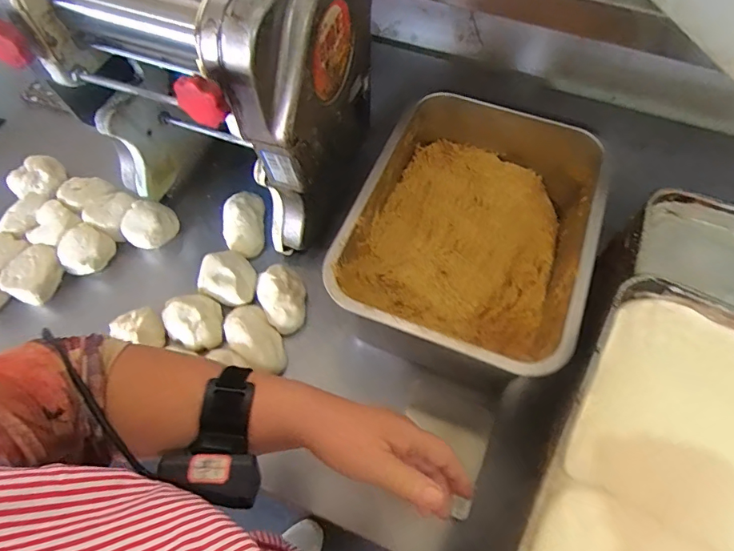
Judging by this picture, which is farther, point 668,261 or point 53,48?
point 668,261

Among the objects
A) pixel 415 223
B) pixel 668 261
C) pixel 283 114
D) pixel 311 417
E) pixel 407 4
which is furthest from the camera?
pixel 407 4

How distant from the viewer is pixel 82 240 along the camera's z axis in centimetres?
62.5

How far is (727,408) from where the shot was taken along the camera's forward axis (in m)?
0.40

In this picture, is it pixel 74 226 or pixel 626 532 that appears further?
pixel 74 226

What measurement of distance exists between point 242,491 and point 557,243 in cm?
49.3

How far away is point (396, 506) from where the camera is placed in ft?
2.42

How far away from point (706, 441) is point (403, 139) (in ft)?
1.45

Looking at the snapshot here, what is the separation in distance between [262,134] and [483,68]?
2.102ft

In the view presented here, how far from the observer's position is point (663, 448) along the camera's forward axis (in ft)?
1.26

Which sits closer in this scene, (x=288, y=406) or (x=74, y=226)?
(x=288, y=406)

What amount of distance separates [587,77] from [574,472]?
2.454 ft

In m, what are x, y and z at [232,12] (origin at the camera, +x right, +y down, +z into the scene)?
(-0.106, -0.207, 0.371)

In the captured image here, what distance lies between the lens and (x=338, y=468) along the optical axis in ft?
1.14

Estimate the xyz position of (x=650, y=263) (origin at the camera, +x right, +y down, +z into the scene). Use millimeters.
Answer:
(322, -13, 535)

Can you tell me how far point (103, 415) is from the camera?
34.2cm

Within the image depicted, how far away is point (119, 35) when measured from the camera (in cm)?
44.8

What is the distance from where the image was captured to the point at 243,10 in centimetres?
37.4

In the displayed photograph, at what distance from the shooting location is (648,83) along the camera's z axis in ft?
2.70

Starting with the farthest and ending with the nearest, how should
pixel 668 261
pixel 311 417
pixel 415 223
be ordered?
pixel 415 223, pixel 668 261, pixel 311 417

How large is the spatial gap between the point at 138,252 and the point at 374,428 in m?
0.47

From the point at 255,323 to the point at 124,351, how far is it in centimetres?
23.7

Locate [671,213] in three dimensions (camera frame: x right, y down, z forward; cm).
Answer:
(34.2, -7.0, 52.7)
